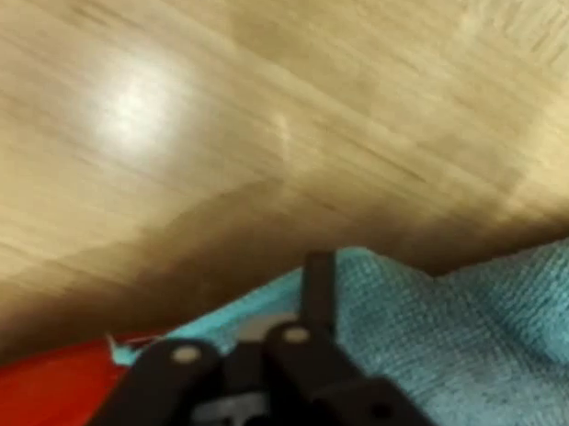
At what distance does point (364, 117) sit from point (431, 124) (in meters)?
0.018

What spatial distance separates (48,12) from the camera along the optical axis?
5.86 inches

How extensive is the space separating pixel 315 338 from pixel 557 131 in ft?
0.309

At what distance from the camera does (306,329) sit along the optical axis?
0.122 m

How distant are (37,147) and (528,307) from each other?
131 millimetres

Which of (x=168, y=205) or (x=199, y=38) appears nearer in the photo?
(x=199, y=38)

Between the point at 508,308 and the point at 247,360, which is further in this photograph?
the point at 508,308

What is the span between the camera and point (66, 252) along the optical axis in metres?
0.193

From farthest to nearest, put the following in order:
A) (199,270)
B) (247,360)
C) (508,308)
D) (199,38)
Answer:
(199,270)
(508,308)
(199,38)
(247,360)

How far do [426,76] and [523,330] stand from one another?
0.238 ft

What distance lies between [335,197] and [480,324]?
0.051 m

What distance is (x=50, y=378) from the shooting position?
0.621ft

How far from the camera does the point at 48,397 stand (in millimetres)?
199

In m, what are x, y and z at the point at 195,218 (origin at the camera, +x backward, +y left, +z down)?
(-0.187, 0.024, 0.002)

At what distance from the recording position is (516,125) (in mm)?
170

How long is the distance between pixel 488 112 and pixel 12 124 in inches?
4.55

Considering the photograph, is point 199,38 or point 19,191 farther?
point 19,191

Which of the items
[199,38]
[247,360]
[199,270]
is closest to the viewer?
[247,360]

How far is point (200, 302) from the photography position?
20.7cm

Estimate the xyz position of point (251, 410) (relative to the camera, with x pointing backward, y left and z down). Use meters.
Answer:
(-0.113, 0.005, 0.033)

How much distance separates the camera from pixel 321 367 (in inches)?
4.37

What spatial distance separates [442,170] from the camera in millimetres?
178

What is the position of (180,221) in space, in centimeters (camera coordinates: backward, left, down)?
(-18.7, 2.8, 0.2)
